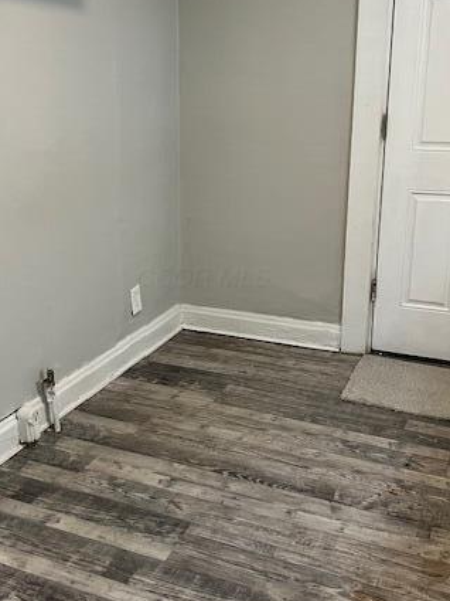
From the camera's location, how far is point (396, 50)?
2877 millimetres

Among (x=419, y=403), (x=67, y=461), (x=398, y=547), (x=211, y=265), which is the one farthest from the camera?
(x=211, y=265)

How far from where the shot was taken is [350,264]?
3.17m

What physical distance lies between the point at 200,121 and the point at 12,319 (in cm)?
151

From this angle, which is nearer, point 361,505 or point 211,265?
point 361,505

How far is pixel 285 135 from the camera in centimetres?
316

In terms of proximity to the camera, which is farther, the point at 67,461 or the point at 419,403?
the point at 419,403

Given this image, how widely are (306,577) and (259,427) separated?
81 cm

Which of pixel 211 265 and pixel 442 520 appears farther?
pixel 211 265

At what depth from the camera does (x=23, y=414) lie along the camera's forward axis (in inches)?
93.1

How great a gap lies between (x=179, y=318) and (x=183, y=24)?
146 centimetres

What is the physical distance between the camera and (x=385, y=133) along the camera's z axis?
9.81 ft

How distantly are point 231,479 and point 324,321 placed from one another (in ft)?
4.14

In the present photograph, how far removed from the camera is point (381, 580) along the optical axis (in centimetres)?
179

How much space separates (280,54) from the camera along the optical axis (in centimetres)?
307

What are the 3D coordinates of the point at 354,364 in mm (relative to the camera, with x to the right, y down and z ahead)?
(593, 294, 3134)

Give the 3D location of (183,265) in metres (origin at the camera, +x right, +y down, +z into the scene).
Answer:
(-0.22, -0.18, 3.54)

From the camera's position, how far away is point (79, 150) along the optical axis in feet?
8.40

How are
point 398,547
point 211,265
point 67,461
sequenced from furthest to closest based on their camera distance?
1. point 211,265
2. point 67,461
3. point 398,547

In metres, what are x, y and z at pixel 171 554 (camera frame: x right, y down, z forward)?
(-0.15, 0.69, 1.87)

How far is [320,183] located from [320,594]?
1.91 meters

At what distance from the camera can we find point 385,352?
10.6 ft

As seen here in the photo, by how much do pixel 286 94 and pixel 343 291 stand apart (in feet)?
3.13
